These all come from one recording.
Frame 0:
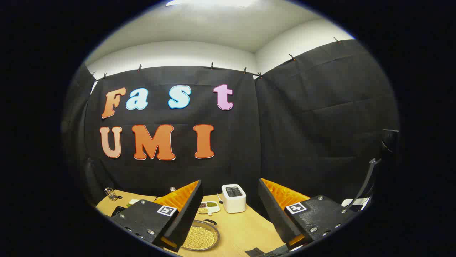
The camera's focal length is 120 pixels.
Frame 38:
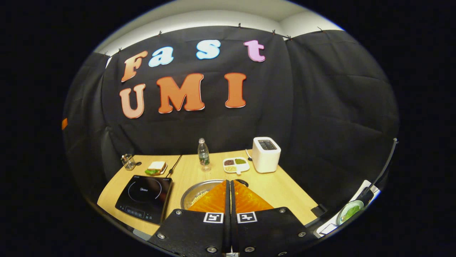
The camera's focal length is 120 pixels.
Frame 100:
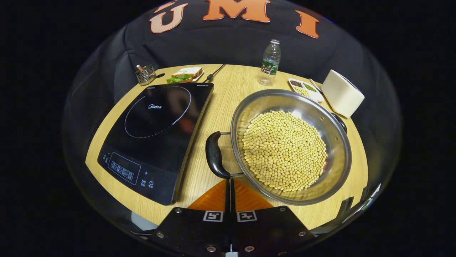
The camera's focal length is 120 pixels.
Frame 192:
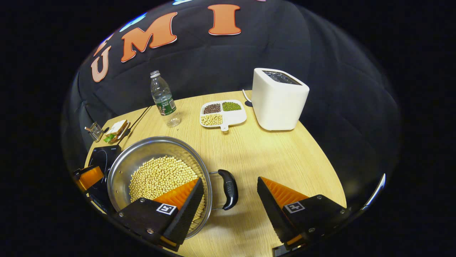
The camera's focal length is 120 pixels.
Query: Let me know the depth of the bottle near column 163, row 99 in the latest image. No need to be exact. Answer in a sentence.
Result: From where the picture was taken, the bottle near column 163, row 99 in the latest image is about 0.29 m away.
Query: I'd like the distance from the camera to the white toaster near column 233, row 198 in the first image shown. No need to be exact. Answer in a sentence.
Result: The white toaster near column 233, row 198 in the first image shown lies at roughly 0.51 m from the camera.
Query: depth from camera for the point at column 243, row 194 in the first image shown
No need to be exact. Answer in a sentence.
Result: From the lens, the point at column 243, row 194 in the first image shown is about 0.54 m away.
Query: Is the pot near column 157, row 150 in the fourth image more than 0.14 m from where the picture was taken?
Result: Yes.
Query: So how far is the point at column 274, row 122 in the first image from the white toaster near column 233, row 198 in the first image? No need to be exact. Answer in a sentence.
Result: The direct distance between the point at column 274, row 122 in the first image and the white toaster near column 233, row 198 in the first image works out to 0.81 m.
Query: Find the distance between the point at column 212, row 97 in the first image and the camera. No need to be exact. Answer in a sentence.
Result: From where the picture was taken, the point at column 212, row 97 in the first image is about 0.99 m away.
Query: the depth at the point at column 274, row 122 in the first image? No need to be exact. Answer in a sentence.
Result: The point at column 274, row 122 in the first image lies at roughly 1.01 m from the camera.
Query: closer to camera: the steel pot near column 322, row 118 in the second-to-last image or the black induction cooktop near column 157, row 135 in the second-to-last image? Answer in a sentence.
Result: Looking at the steel pot near column 322, row 118 in the second-to-last image and the black induction cooktop near column 157, row 135 in the second-to-last image, the camera sits closer to the black induction cooktop.
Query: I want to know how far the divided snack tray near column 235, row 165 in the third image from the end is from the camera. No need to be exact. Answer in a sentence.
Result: The depth of the divided snack tray near column 235, row 165 in the third image from the end is 0.66 m.
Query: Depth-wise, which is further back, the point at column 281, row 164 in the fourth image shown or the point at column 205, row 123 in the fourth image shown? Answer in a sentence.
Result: Comparing the point at column 281, row 164 in the fourth image shown with the point at column 205, row 123 in the fourth image shown, the object at greater depth is the point at column 205, row 123 in the fourth image shown.
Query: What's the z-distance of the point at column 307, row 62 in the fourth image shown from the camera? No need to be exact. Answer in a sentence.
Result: The point at column 307, row 62 in the fourth image shown appears at a camera distance of 0.48 m.
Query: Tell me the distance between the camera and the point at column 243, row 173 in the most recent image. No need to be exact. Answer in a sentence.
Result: Relative to the camera, the point at column 243, row 173 in the most recent image sits at a depth of 0.23 m.
